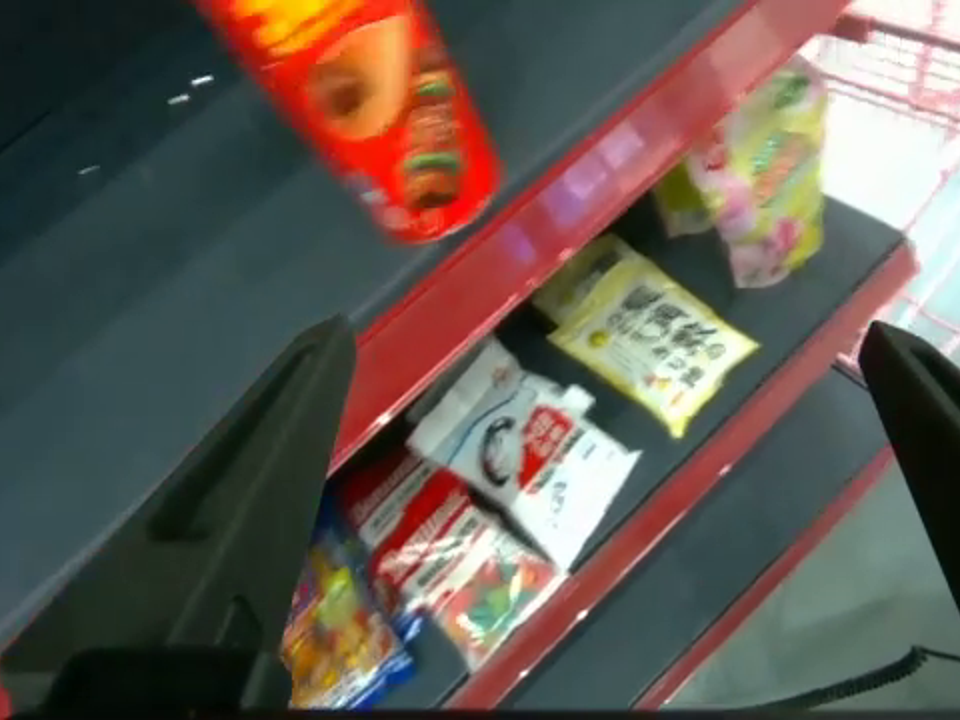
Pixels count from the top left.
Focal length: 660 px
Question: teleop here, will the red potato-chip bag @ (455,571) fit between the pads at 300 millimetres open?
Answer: yes

